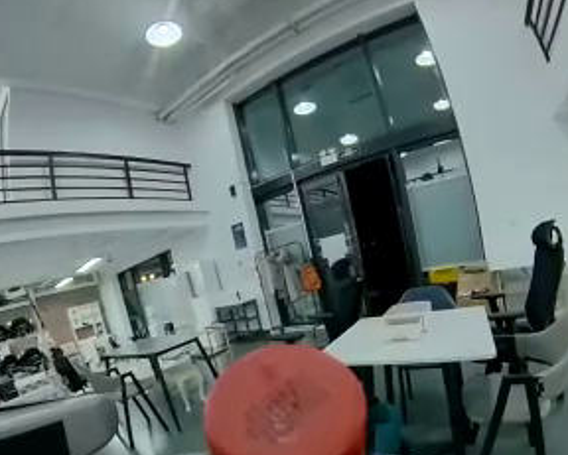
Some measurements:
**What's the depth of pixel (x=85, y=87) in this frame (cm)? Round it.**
450

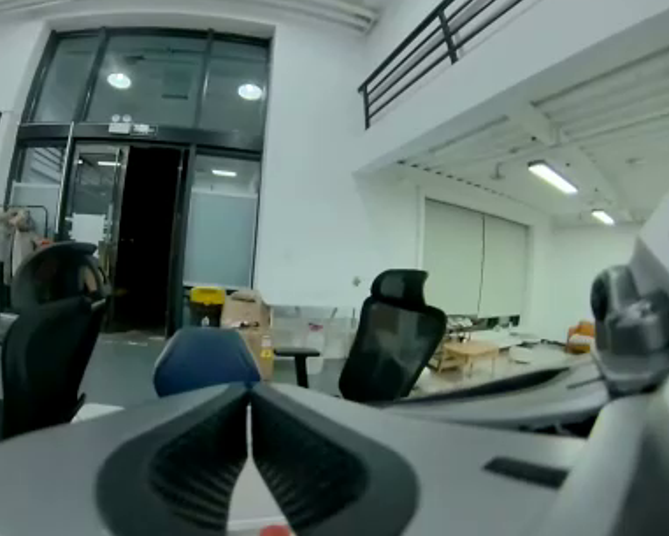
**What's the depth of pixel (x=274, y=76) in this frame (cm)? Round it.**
296

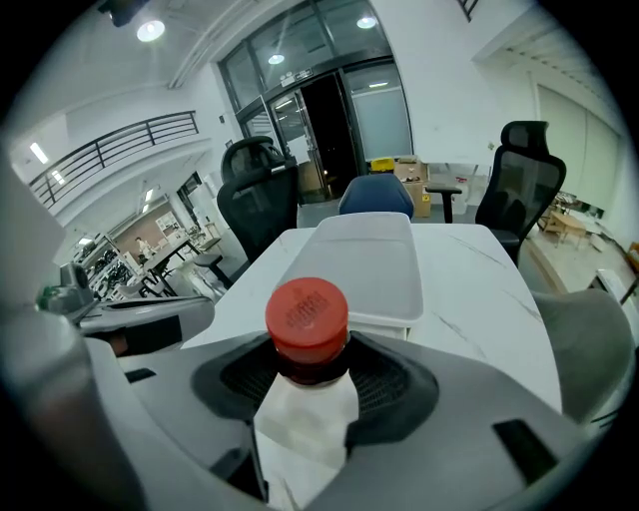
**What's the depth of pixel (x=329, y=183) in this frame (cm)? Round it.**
304

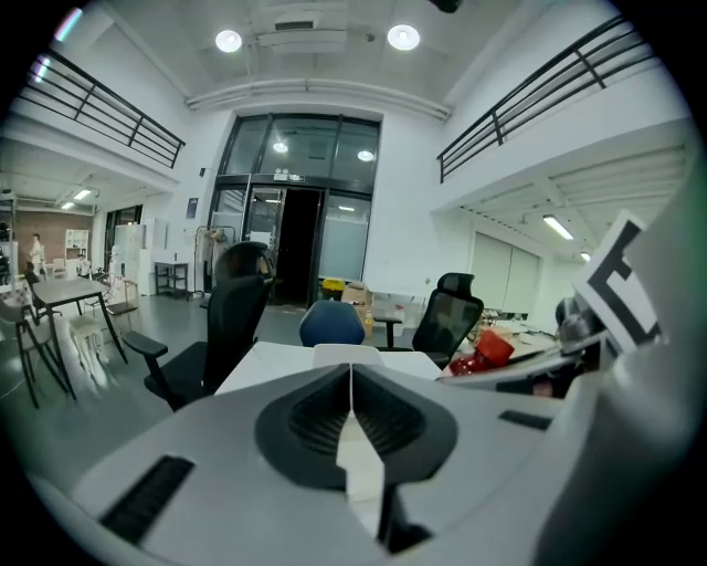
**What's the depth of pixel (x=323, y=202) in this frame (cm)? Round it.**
307

